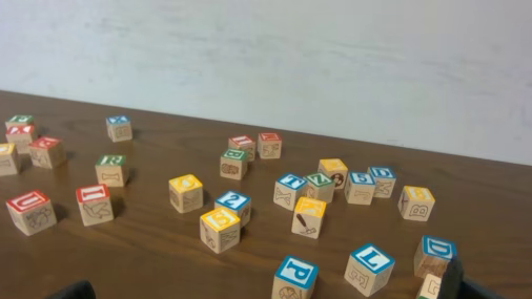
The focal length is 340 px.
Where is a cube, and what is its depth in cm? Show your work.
Position in the image: (295, 276)
Edge pixels: (274, 276), (312, 290)
Size in pixels = √((312 − 274)² + (290 − 276)²) = 40 px
Real size ≈ 3.3 cm
Depth = focal length × real size / size in pixels = 340 × 3.3 / 40 = 28.1 cm
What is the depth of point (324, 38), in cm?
53.6
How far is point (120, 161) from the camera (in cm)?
42.1
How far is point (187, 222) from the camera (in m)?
0.379
